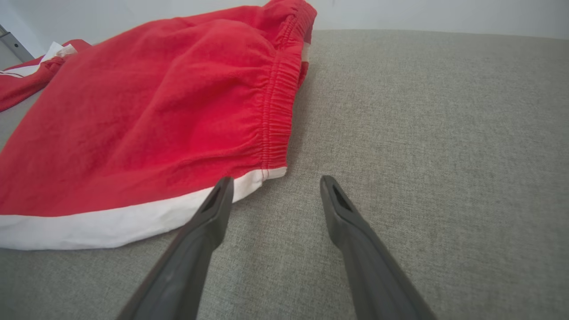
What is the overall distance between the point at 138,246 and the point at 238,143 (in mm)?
98

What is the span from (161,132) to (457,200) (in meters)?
0.18

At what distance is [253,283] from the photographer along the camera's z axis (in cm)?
11.7

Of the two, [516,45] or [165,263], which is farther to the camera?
[516,45]

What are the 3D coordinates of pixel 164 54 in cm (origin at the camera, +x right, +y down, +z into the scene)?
(-8.6, -8.7, 15.0)

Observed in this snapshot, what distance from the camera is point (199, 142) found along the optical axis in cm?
13.5

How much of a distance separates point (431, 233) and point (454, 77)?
0.497ft

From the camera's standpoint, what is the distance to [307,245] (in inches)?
4.81

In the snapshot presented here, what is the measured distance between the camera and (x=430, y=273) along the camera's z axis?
0.347 feet

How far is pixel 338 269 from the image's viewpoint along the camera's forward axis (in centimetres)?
11.4

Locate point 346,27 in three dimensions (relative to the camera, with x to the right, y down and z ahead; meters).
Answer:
(0.120, -0.301, 0.431)

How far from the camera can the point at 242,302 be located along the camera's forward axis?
0.372 ft

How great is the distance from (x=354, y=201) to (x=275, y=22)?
13.3 cm

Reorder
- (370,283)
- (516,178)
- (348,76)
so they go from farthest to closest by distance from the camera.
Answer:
(348,76)
(516,178)
(370,283)

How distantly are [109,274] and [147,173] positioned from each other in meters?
0.07

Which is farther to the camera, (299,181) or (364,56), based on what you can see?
(364,56)

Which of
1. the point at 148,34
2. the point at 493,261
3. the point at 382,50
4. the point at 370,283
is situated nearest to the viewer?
the point at 370,283

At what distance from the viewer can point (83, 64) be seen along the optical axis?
162mm

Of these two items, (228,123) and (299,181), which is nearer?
(228,123)

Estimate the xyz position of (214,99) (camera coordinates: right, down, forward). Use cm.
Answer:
(-4.3, -4.6, 12.9)

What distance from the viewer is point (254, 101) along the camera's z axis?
0.12 metres

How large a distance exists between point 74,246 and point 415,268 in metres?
0.22

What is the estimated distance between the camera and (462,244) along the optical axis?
11.0cm
